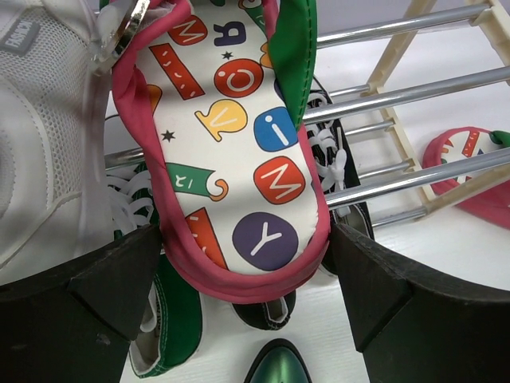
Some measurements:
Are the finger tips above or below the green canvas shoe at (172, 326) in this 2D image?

above

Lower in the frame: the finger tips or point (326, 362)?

point (326, 362)

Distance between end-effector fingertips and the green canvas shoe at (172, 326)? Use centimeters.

15

